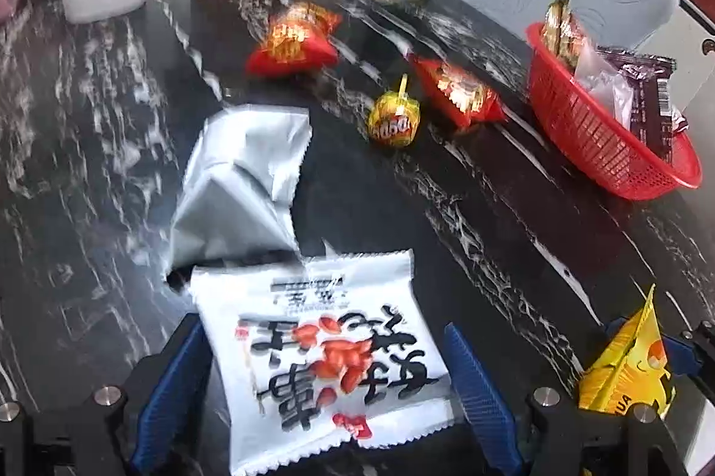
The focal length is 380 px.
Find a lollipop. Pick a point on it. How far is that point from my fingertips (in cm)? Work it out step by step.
Where the fingertips would meet: at (323, 319), depth ≈ 13.1 cm
Lollipop: at (390, 120), depth ≈ 17.3 cm
Ahead = object depth − fingertip depth = 17.3 − 13.1 = 4.2 cm
Right of the fingertips ≈ 3.2 cm
Down from the fingertips ≈ -8.3 cm
Distance = √(ahead² + right² + down²) = √(4.2² + 3.2² + (-8.3)²) = 9.8 cm
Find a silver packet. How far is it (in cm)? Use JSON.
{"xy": [241, 181], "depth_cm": 11.8}
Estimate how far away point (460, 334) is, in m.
0.100
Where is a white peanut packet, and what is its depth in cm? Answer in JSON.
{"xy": [326, 358], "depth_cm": 10.8}
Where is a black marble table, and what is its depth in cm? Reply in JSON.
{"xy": [39, 236], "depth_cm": 12.7}
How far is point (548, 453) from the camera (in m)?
0.052
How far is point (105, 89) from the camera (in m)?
0.184
